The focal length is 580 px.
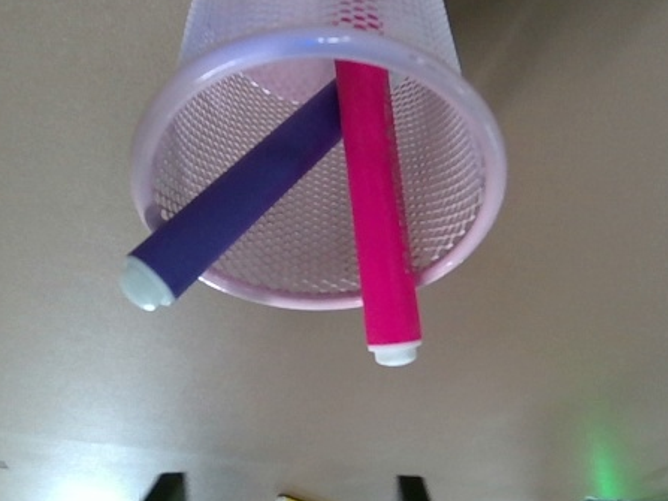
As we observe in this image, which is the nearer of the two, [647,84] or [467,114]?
[467,114]

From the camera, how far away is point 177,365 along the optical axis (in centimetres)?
39.7

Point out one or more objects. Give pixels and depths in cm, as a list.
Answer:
- purple-blue pen (239, 207): 14.1 cm
- magenta pen (375, 217): 14.5 cm

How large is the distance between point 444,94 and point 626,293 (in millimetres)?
270

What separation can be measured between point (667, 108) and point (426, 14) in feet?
0.487

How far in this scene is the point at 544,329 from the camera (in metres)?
0.366

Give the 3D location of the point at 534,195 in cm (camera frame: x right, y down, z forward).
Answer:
(9.4, -2.6, 27.4)

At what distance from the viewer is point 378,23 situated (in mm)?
125

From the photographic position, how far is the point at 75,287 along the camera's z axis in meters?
0.327

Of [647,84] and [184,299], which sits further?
[184,299]

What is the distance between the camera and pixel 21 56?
0.714 ft

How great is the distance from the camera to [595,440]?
511 millimetres

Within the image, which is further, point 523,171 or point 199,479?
point 199,479

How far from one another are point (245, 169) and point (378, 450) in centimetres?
43.7

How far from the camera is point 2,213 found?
281mm

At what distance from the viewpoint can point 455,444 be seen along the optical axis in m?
0.517

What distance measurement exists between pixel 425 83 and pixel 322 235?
7.4 centimetres

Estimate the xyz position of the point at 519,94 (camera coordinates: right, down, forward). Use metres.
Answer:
(0.073, -0.061, 0.232)
